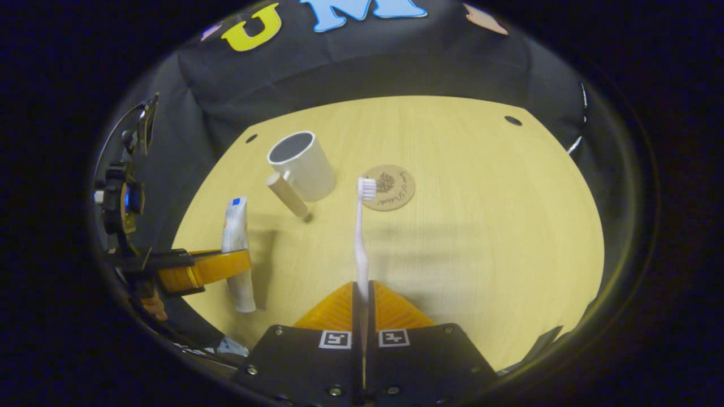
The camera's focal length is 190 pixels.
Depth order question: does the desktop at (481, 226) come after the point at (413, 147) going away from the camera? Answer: nope
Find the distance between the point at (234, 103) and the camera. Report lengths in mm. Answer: 551 mm
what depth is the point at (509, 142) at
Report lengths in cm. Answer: 27.1 cm
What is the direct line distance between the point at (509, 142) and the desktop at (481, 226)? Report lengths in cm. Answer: 25.4 cm
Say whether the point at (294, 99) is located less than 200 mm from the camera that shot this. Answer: nope
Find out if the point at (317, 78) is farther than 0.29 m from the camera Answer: yep
